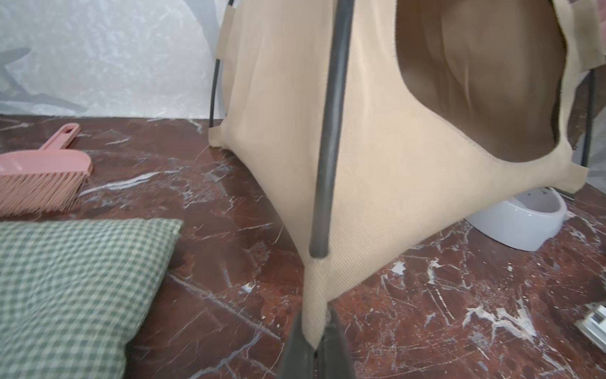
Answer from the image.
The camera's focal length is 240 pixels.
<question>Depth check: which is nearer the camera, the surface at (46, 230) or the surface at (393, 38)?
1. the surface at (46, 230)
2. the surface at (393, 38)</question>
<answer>2. the surface at (393, 38)</answer>
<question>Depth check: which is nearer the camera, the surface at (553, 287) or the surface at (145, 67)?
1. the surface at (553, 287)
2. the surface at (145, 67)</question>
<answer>1. the surface at (553, 287)</answer>
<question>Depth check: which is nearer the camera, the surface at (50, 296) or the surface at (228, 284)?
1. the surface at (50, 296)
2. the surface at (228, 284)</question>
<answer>1. the surface at (50, 296)</answer>
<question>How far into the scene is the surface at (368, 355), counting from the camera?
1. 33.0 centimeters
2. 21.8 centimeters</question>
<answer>2. 21.8 centimeters</answer>
